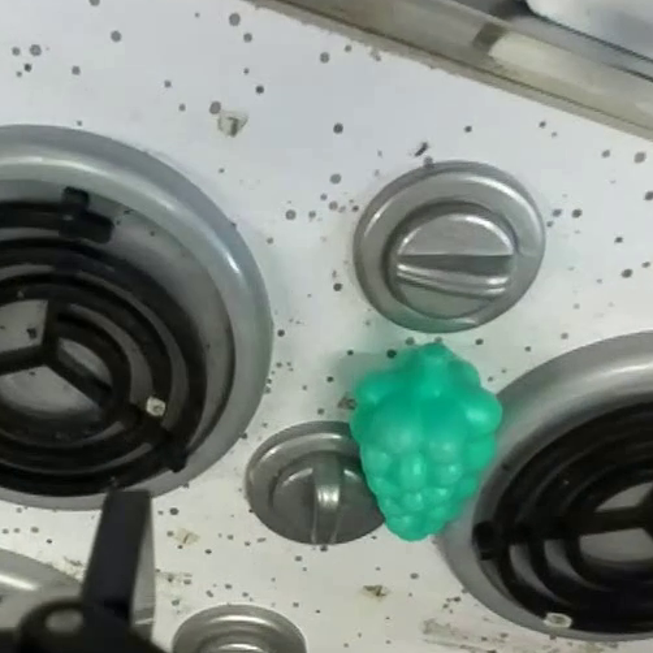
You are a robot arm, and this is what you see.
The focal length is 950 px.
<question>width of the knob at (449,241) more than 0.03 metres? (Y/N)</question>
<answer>Y</answer>
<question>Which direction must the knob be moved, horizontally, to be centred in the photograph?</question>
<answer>left</answer>
